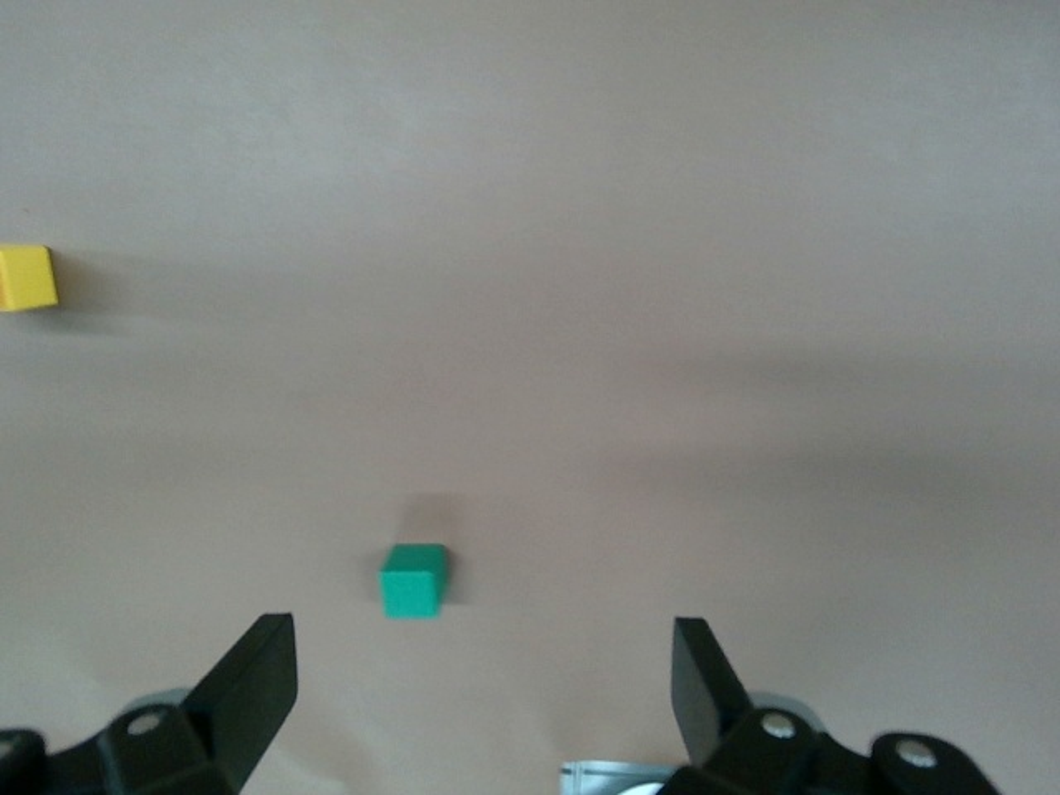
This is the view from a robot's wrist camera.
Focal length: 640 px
need width of the green cube at 413,583
I need it in millimetres. Tell me briefly. Approximately 63 millimetres.
Quick check: how far is the green cube at 413,583 from the yellow cube at 25,277 (millimetres)? Answer in a sentence. I get 413 millimetres.
The green cube at 413,583 — depth (millimetres)? Answer in a sentence. The green cube at 413,583 sits about 570 millimetres away.
